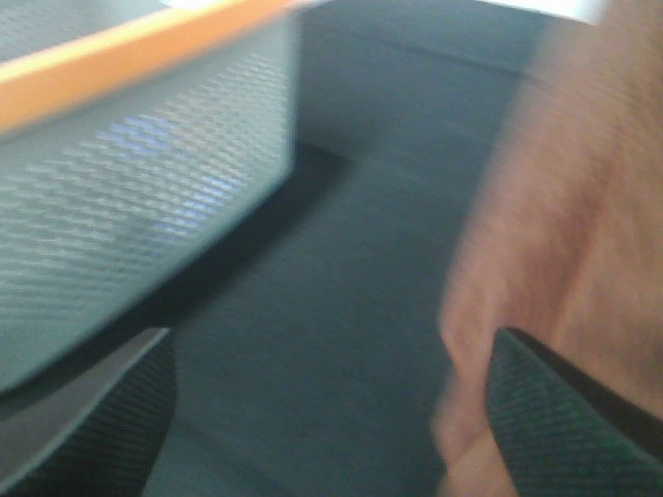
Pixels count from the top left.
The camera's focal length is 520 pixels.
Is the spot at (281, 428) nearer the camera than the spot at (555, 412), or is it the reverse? the spot at (555, 412)
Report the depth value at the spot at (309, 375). about 27.2 cm
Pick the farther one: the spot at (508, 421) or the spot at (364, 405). the spot at (364, 405)
